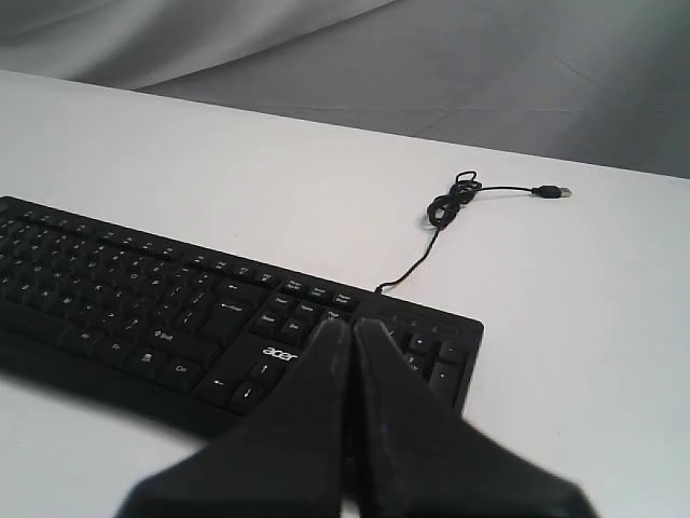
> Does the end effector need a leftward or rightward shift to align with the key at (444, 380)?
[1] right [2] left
1
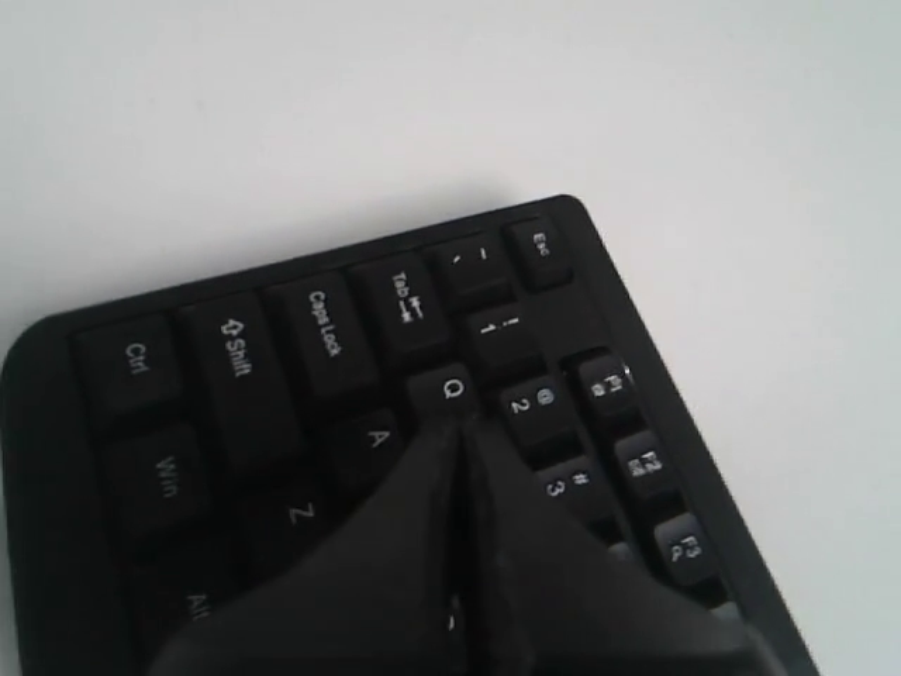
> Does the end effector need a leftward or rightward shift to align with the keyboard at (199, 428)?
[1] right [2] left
2
